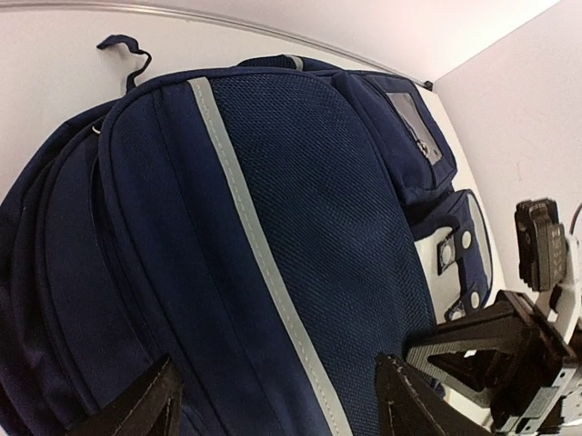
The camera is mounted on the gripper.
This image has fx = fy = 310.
### depth check: the spot at pixel 501,39 beyond the spot at pixel 414,260?
yep

### What is the distance between the camera and the spot at pixel 356,371 in cm? Use a full sentence.
The spot at pixel 356,371 appears at a camera distance of 13.2 centimeters.

### How far away from the viewer does the spot at pixel 190,370 sit in cm? Use a full sentence.
The spot at pixel 190,370 lies at roughly 9.9 centimeters from the camera.

### What's the camera depth reading for the spot at pixel 399,54 in cm? Use a full sentence.
The image puts the spot at pixel 399,54 at a depth of 56.7 centimeters.

